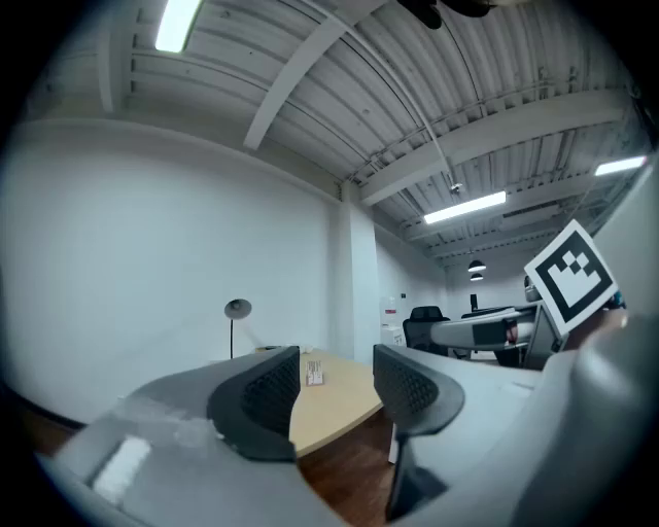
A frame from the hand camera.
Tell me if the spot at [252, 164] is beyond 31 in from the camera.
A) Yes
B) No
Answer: A) Yes
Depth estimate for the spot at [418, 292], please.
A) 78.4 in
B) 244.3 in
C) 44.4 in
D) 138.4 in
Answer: D) 138.4 in
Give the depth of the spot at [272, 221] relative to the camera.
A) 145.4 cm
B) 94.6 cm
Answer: A) 145.4 cm
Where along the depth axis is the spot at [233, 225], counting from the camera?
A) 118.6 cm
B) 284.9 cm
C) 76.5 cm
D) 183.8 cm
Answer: A) 118.6 cm
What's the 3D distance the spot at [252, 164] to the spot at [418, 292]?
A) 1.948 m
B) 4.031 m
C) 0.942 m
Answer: B) 4.031 m
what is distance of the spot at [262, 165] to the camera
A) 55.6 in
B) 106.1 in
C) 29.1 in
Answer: A) 55.6 in
